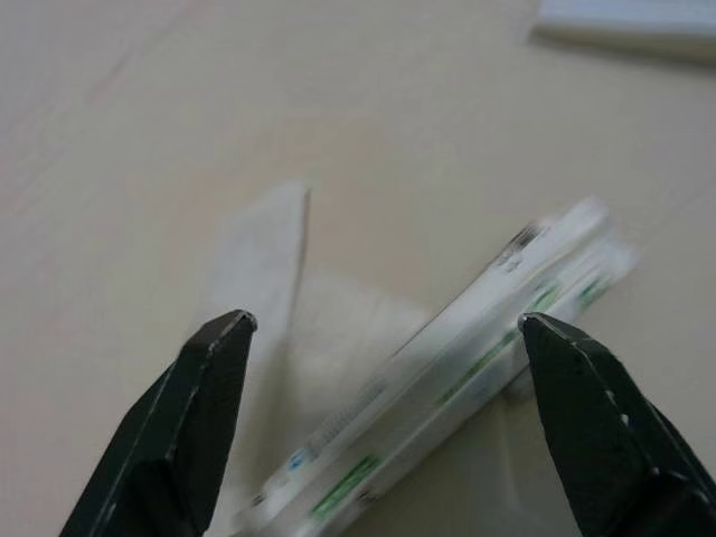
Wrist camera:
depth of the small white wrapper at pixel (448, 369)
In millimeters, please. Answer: 111
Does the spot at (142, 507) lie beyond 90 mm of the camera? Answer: no
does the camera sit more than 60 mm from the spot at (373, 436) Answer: yes
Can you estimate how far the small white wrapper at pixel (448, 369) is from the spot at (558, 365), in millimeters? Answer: 29
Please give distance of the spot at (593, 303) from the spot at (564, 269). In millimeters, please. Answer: 11
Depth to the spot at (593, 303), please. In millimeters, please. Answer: 118
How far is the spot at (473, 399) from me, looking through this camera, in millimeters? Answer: 114
